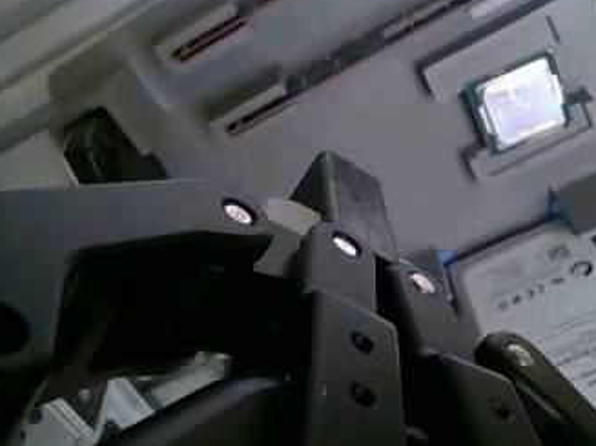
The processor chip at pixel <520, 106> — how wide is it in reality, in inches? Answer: 1.4in.
